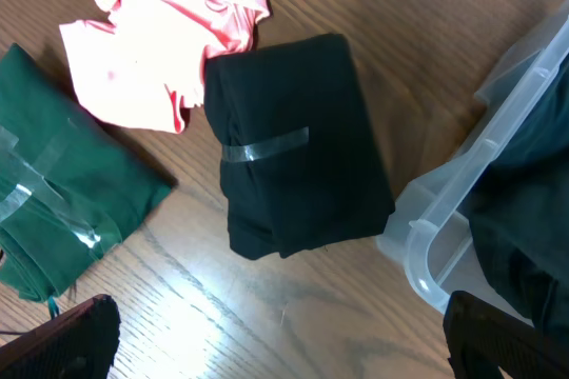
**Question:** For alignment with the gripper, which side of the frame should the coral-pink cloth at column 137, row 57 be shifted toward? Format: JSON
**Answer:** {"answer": "right"}

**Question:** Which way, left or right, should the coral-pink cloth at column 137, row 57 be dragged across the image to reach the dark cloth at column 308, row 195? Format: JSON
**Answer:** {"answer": "right"}

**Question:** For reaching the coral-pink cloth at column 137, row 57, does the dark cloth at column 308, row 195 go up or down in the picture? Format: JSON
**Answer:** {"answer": "up"}

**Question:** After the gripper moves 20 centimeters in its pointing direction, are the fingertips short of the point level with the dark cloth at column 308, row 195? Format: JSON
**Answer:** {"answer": false}

